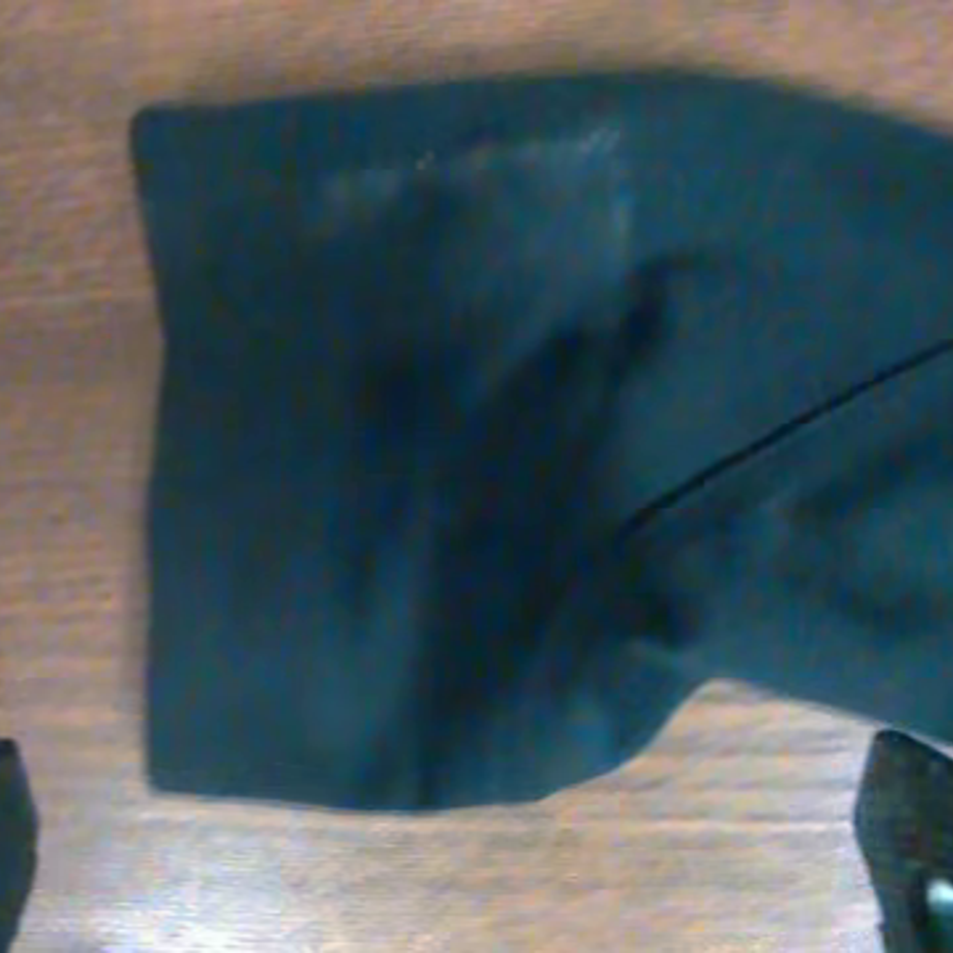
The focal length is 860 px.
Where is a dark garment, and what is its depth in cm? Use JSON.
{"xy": [694, 382], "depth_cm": 14.8}
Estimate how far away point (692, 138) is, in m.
0.14
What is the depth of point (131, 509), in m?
0.17
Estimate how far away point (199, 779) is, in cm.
16.8
